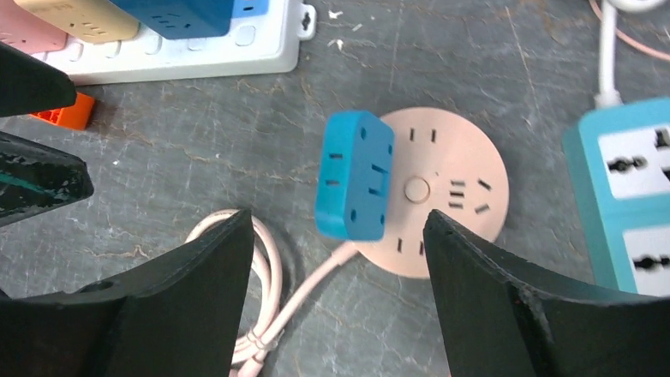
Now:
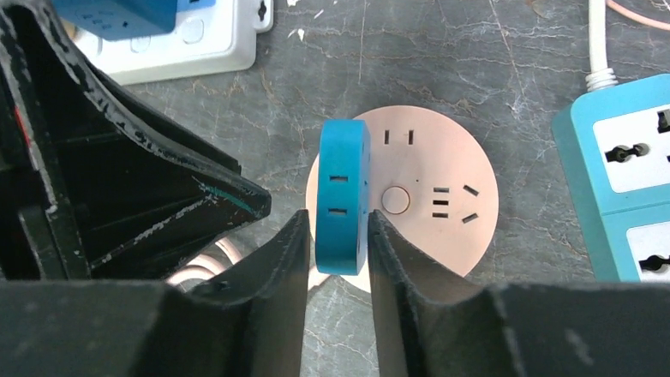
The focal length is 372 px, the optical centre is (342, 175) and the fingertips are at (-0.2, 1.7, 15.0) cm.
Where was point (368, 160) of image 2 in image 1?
[388, 151]
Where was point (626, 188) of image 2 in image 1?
[625, 194]
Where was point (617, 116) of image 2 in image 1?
[620, 132]
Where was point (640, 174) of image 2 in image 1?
[638, 183]
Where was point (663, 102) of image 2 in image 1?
[662, 123]
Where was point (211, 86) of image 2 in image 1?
[254, 85]
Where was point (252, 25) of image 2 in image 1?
[296, 33]
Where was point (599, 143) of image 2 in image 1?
[602, 154]
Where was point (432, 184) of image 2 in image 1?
[450, 177]
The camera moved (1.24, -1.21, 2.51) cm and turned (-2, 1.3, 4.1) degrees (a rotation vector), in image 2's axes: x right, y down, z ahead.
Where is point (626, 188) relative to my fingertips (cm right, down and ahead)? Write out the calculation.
Same point in image 1: (625, 194)
Lens distortion: small
Corrected for the turn = (625, 194) rotated by (2, -1.3, -4.1) degrees = (612, 161)
Shift in y = 161 - 188 = -27 px
Pixels from centre = 161 - 175 = -14 px
Depth = (focal length × move down - pixels from centre × move ahead) / shift = (372 × (-1.21) - (-14) × 2.51) / (-27) = (-450.12 - (-35.14)) / (-27) = -414.98 / (-27) = 15.4 cm
Right of the camera = (x - centre x) × depth / focal length = (626 - 342) × 15.4 / 372 = 11.8 cm
Down from the camera = (y - centre y) × depth / focal length = (188 - 175) × 15.4 / 372 = 0.5 cm
From the fingertips = (right, down, depth) - fingertips = (11.8, 0.5, 15.4) - (-0.2, 1.7, 15.0) = (12.0, -1.2, 0.4) cm
Is that point where the fingertips would close? no
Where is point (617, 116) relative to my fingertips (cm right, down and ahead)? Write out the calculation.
Same point in image 1: (620, 132)
Lens distortion: small, but the shift is too small to rely on once the turn is undone
Depth ≈ 16.6 cm
Right of the camera = (x - centre x) × depth / focal length = (617 - 342) × 16.6 / 372 = 12.3 cm
Down from the camera = (y - centre y) × depth / focal length = (116 - 175) × 16.6 / 372 = -2.6 cm
From the fingertips = (right, down, depth) - fingertips = (12.3, -2.6, 16.6) - (-0.2, 1.7, 15.0) = (12.5, -4.3, 1.6) cm
Is that point where the fingertips would close? no
